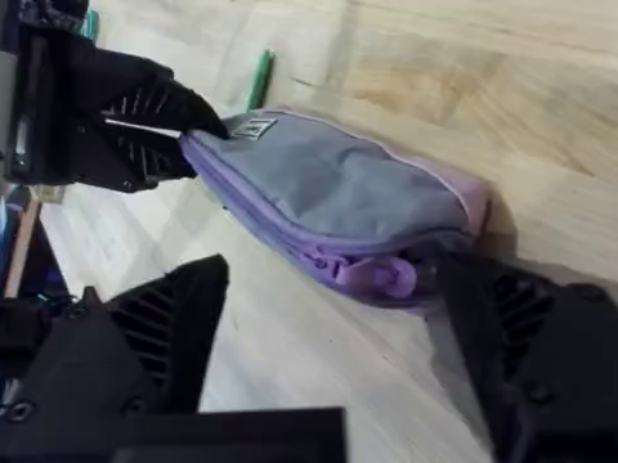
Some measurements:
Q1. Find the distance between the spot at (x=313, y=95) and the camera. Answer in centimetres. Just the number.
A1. 36.5

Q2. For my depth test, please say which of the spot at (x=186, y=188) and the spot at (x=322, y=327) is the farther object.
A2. spot at (x=186, y=188)

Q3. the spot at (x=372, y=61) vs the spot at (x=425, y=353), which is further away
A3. spot at (x=372, y=61)

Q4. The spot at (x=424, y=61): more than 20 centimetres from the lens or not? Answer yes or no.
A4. yes

